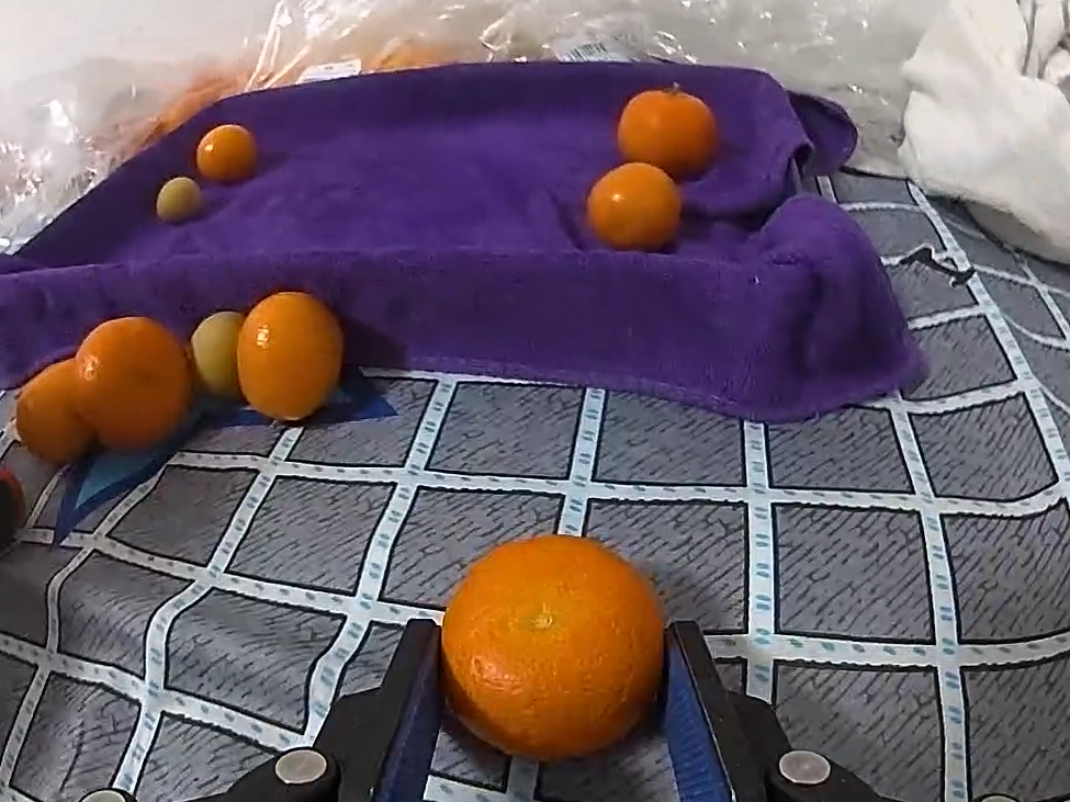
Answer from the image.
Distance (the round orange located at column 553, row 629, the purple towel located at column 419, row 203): 22.2 centimetres.
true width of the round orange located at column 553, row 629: 3.6 centimetres.
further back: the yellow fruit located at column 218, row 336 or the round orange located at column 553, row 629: The yellow fruit.
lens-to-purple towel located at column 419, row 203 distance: 26.8 centimetres.
